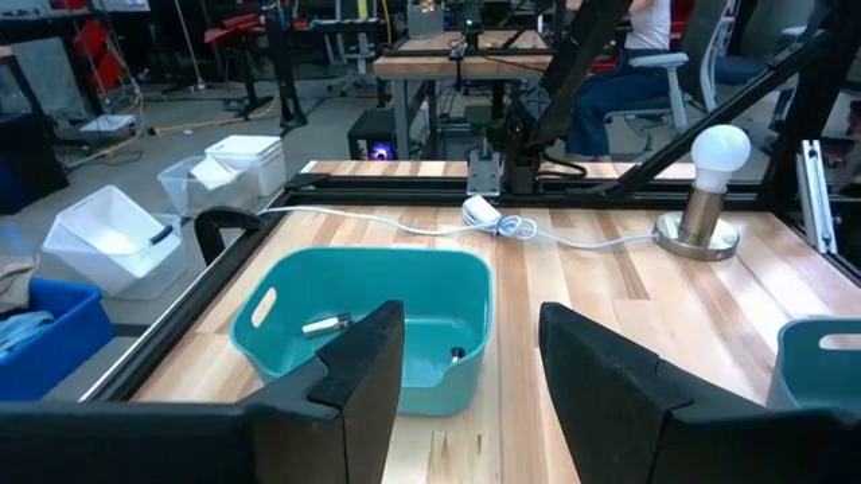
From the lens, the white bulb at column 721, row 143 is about 478 mm away.
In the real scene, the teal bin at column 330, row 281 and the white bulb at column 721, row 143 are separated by 451 mm, point to point.
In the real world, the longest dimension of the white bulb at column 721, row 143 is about 76 mm.
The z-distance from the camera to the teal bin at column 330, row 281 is 444 mm.
